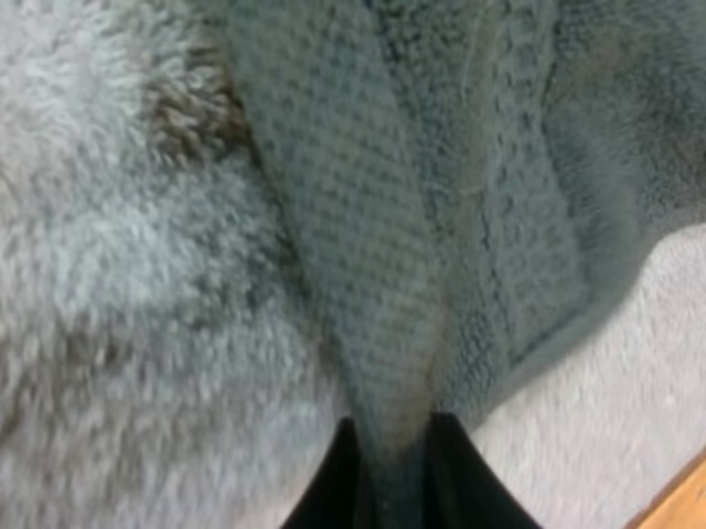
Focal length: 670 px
From the camera's viewpoint, is the point at (548, 271) closer in than the point at (583, 433)? True or false?
=> True.
I need the actual distance from the point at (624, 69) to the point at (527, 139), not the on-screen one.
=> It's about 2.9 centimeters.
What is the true 3D distance from the point at (583, 433) to the point at (541, 207)?
=> Just about 8.9 centimeters.
Distance of the point at (592, 179) relative to the point at (532, 260)?
=> It's about 2.1 centimeters.
What's the z-distance of the point at (541, 207) from the camera?
=> Around 12.9 centimeters.
